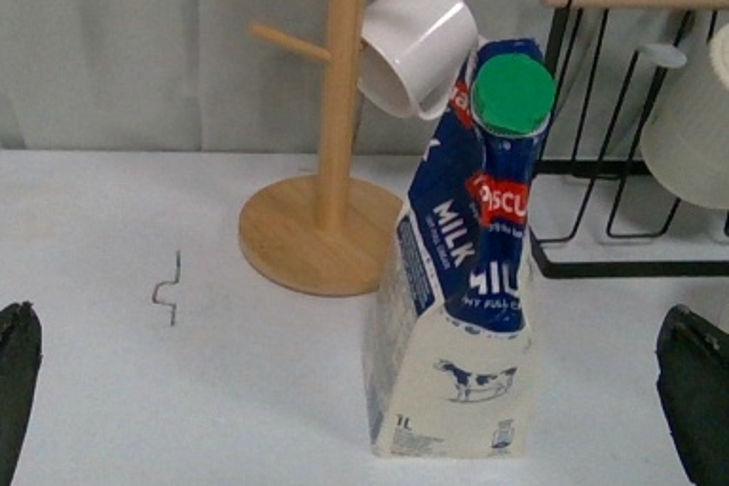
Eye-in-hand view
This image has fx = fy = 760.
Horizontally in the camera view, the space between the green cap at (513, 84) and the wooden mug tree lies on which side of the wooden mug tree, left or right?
right
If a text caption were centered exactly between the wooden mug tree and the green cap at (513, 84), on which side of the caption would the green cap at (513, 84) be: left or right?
right
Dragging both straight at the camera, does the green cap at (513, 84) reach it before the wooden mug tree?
yes
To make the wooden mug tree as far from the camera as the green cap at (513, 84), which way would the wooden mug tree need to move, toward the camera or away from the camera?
toward the camera
